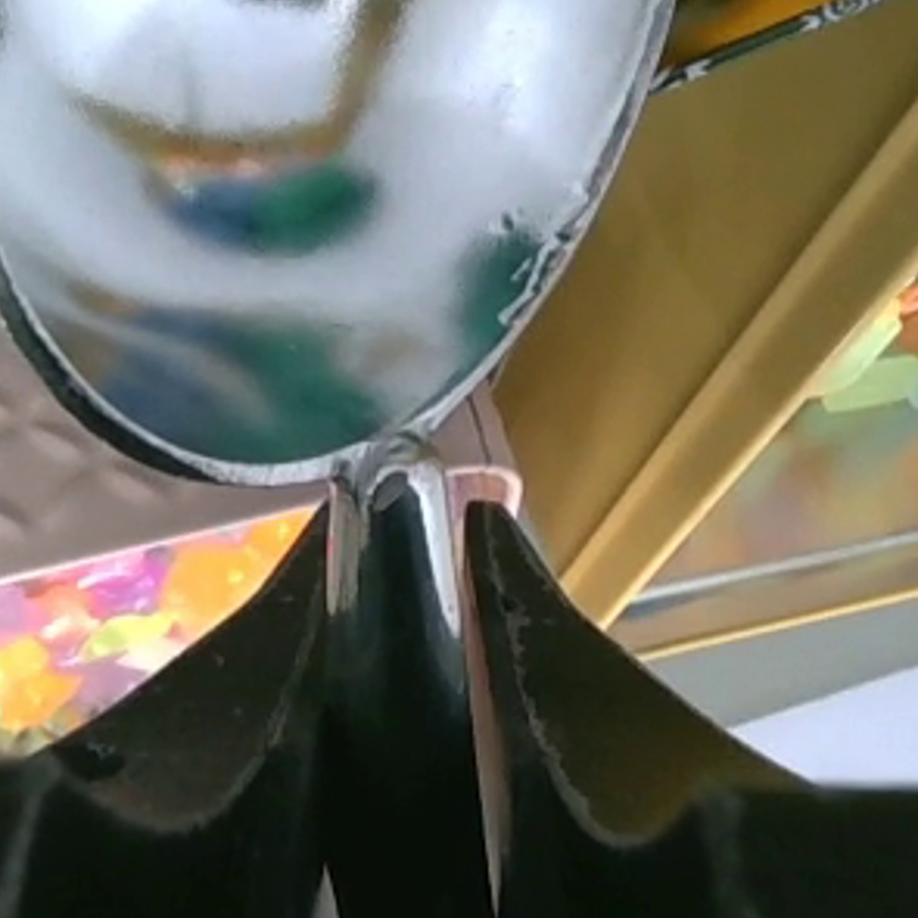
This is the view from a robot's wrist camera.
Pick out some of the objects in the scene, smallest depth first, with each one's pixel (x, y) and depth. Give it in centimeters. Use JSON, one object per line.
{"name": "gummy candy", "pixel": [203, 586], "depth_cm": 25.8}
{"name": "gummy candy", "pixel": [119, 636], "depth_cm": 27.1}
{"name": "gummy candy", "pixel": [101, 689], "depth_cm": 29.1}

